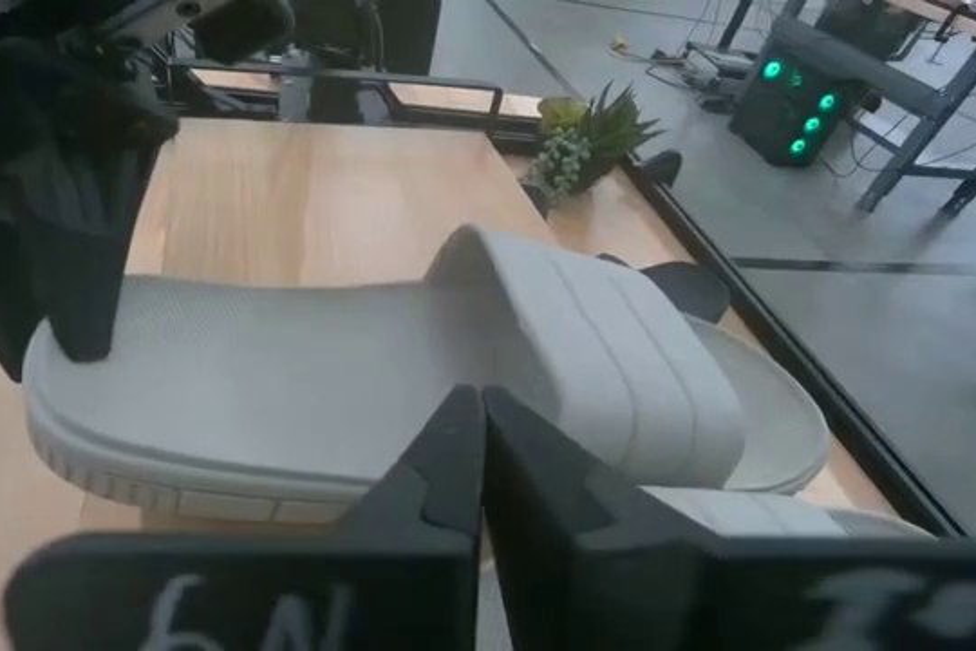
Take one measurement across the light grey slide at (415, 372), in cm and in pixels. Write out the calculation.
Physical size ~ 24.3 cm
Edges: (25, 398), (752, 350)
Size in the image = sqrt((752 - 25)**2 + (398 - 350)**2) = 729 px
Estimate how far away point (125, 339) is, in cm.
17.4
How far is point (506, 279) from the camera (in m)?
0.175
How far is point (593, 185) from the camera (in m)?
0.688
